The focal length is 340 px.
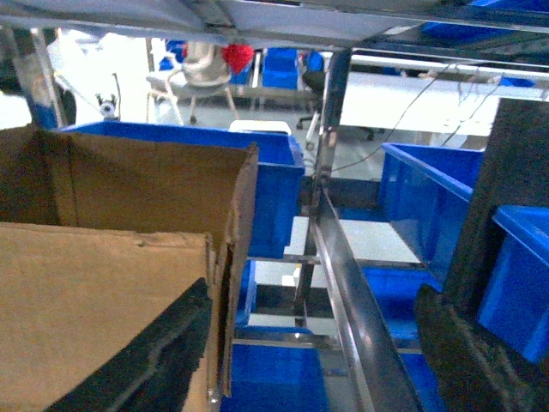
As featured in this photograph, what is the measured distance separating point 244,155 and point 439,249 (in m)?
0.37

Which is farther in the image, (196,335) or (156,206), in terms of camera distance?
(156,206)

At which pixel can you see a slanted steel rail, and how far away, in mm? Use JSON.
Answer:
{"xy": [352, 300], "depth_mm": 514}

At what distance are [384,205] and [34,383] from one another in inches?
30.76

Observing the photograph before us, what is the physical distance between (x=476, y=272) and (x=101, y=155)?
0.53 meters

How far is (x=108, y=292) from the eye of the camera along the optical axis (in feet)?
0.73

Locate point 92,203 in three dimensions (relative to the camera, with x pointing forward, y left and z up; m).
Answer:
(0.531, 0.284, 0.015)

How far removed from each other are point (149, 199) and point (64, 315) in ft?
1.02

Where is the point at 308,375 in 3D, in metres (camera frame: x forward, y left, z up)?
(0.797, -0.072, -0.374)

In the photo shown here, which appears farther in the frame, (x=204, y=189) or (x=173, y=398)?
(x=204, y=189)

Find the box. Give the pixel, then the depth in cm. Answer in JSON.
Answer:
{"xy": [103, 292], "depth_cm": 22.2}

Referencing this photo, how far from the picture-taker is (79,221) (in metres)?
0.54

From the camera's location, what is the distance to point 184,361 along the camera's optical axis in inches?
3.16

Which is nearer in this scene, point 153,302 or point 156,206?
point 153,302

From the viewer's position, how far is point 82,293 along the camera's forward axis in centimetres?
22.3

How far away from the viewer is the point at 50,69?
0.80m

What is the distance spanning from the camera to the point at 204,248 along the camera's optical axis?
0.695ft

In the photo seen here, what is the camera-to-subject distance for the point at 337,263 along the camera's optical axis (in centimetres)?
62.8

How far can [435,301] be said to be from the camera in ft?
0.29
